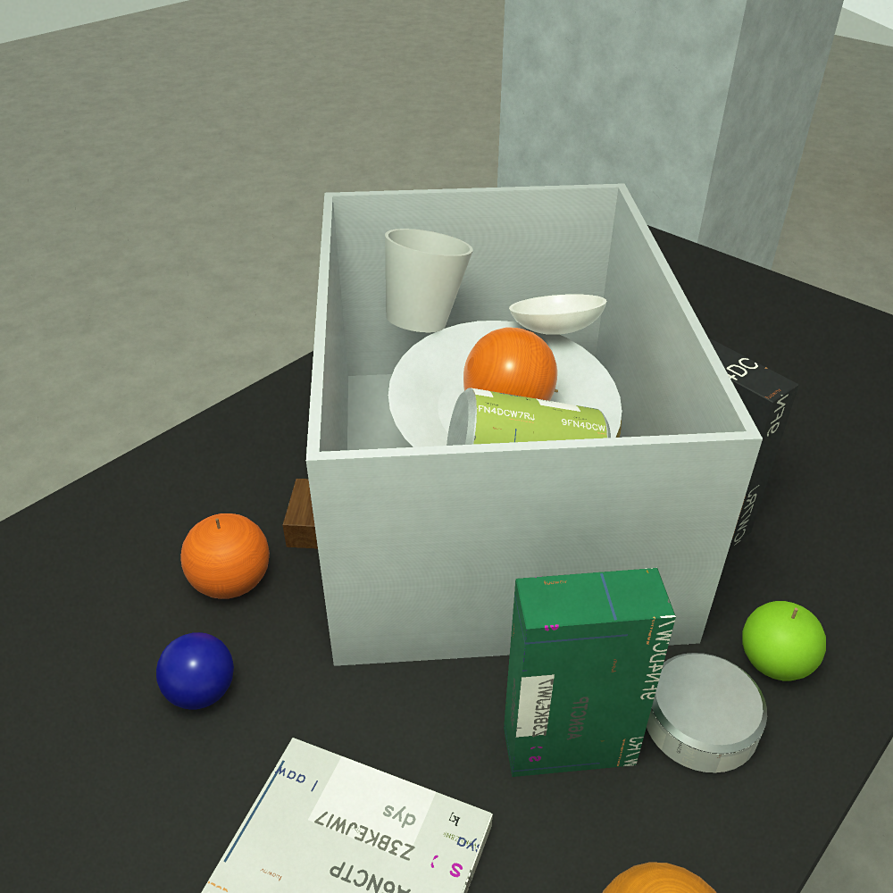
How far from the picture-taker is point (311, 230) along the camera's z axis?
9.359 feet

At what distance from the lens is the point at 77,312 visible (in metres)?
2.48

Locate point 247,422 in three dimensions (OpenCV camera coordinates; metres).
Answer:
(-0.213, -0.025, 0.944)

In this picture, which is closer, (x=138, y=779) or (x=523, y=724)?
(x=523, y=724)

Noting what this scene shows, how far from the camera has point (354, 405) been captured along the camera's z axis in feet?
3.15

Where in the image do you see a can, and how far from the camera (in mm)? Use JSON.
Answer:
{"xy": [706, 713], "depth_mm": 636}

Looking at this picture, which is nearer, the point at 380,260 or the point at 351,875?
the point at 351,875

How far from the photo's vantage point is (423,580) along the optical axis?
2.128ft

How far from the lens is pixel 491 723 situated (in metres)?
0.67

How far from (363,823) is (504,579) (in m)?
0.20

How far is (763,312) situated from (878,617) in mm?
486

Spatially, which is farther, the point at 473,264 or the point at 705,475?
the point at 473,264

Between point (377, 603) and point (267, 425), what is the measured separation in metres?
0.34

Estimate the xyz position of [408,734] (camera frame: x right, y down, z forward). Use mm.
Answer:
(-28, 216, 662)

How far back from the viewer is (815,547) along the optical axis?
2.647ft

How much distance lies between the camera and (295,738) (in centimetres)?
63.9

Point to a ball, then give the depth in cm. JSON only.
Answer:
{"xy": [195, 671], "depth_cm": 64.4}

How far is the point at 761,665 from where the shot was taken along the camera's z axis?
0.68 m

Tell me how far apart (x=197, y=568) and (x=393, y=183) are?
2.62 metres
